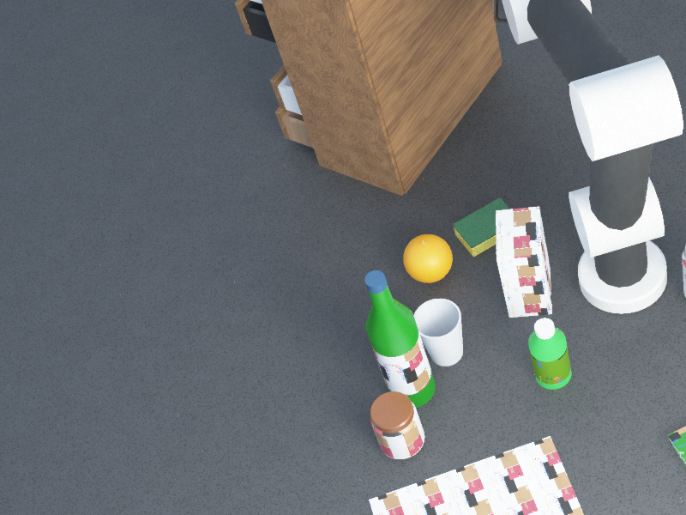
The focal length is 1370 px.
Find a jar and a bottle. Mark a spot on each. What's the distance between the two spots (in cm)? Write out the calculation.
Jar: at (396, 425), depth ≈ 207.9 cm
Bottle: at (397, 343), depth ≈ 206.4 cm
Offset in the image plane ≈ 12.4 cm
Depth offset = 207.9 - 206.4 = 1.5 cm
Total distance = √(offset in the image plane² + depth offset²) = √(12.4² + 1.5²) = 12.5 cm
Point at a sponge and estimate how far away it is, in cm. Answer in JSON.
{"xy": [479, 227], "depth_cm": 236.0}
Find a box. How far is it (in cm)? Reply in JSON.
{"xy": [523, 262], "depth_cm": 214.8}
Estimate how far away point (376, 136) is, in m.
2.376
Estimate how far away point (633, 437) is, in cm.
208.6
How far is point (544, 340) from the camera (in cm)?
208.7
